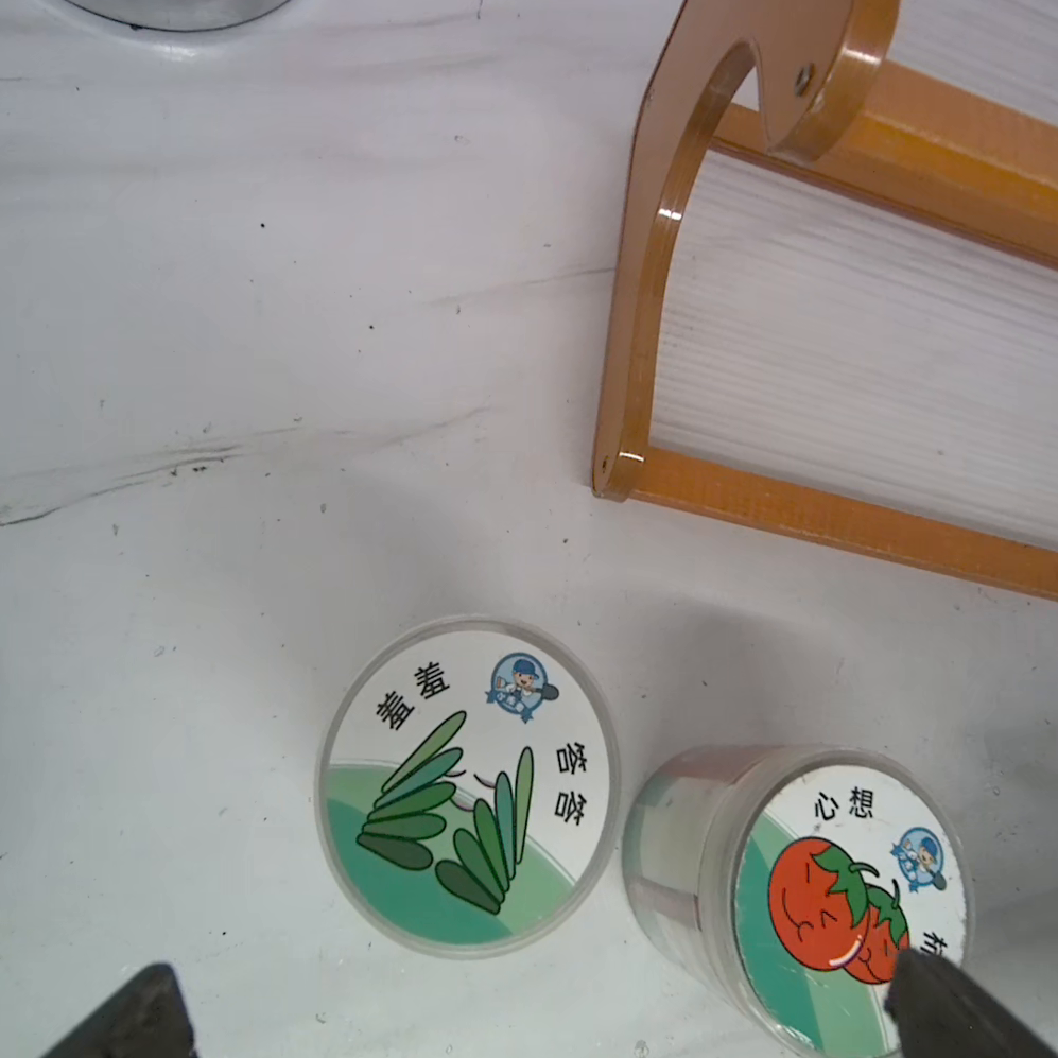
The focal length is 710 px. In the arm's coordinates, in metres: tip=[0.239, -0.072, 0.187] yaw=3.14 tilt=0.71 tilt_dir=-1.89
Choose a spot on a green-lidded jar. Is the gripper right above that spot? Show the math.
Green-lidded jar: pixel (466, 781)
Spot straight below the gripper: (435, 872)
Offset right in the image ≈ 0.008 m
Offset up in the image ≈ 0.021 m
Image right, in the arm's axes = (cos(yaw), sin(yaw)) = (cos(3.14), sin(3.14)) = (-1.000, 0.002)
Image up, in the arm's axes = (-sin(yaw), cos(yaw)) = (-0.002, -1.000)
Move = offset right × image right + offset up × image up = 0.008 × (-1.000, 0.002) + 0.021 × (-0.002, -1.000) = (-0.008, -0.021) m
New position = tip + move = (0.239, -0.072) + (-0.008, -0.021) = (0.231, -0.093) m
Length of the move = √((-0.008)² + (-0.021)²) = 0.022 m
Lined up (within 0.02 m)? 0.022 ≥ 0.02, so no
